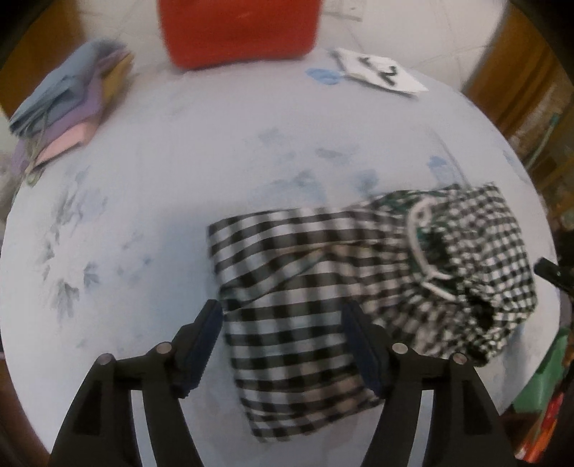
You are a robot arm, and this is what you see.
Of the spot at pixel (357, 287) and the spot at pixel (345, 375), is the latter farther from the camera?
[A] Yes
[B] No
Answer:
B
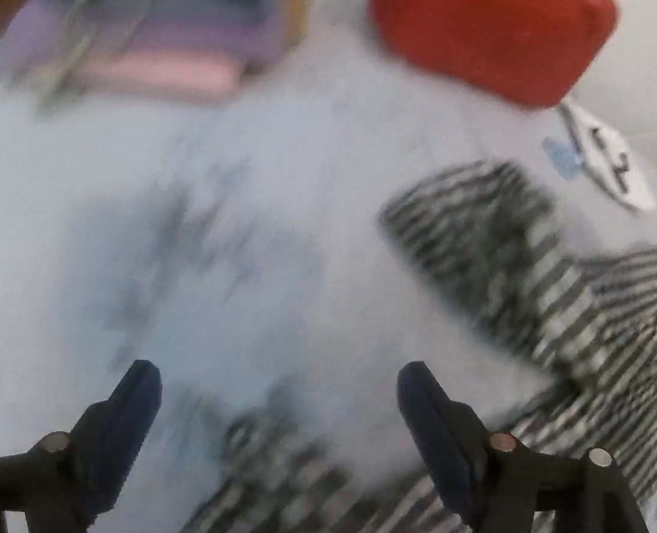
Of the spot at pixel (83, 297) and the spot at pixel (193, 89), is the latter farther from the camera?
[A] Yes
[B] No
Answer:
A
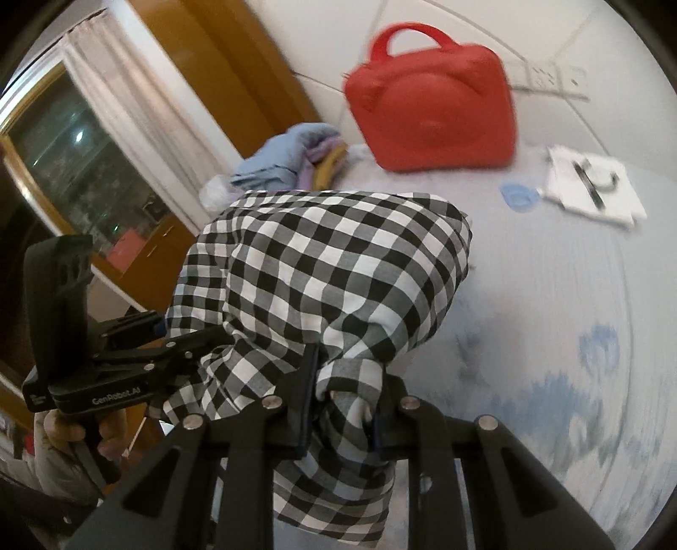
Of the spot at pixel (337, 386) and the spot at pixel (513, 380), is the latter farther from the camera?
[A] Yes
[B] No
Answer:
A
